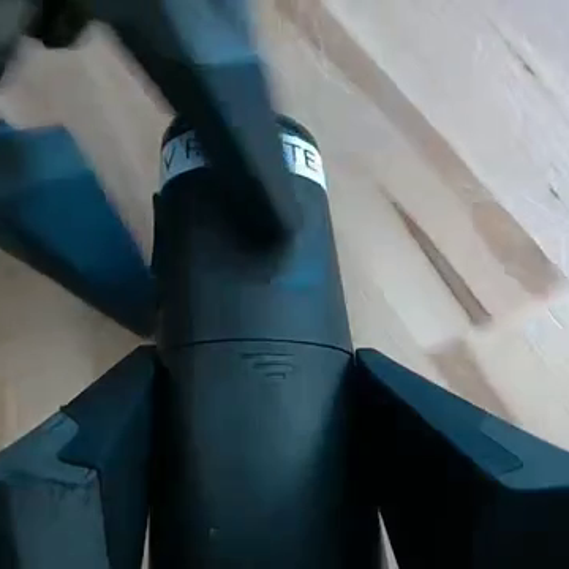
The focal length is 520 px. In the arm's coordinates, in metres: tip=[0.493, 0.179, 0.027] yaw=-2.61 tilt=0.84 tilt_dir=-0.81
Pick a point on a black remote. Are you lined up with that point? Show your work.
Black remote: pixel (252, 301)
Where the gripper would land if it went straight down: (271, 373)
Error right in the image ≈ 0.001 m
Error up in the image ≈ 0.009 m
Image right, in the arm's axes = (cos(yaw), sin(yaw)) = (cos(-2.61), sin(-2.61)) = (-0.862, -0.507)
Image up, in the arm's axes = (-sin(yaw), cos(yaw)) = (0.507, -0.862)
Move = error right · image right + error up · image up = 0.001 · (-0.862, -0.507) + 0.009 · (0.507, -0.862) = (0.004, -0.008) m
Target = tip + move = (0.493, 0.179) + (0.004, -0.008) = (0.497, 0.171) m
Distance to move = √(0.004² + (-0.008)²) = 0.009 m
Lined up (within 0.02 m)? 0.009 < 0.02, so yes
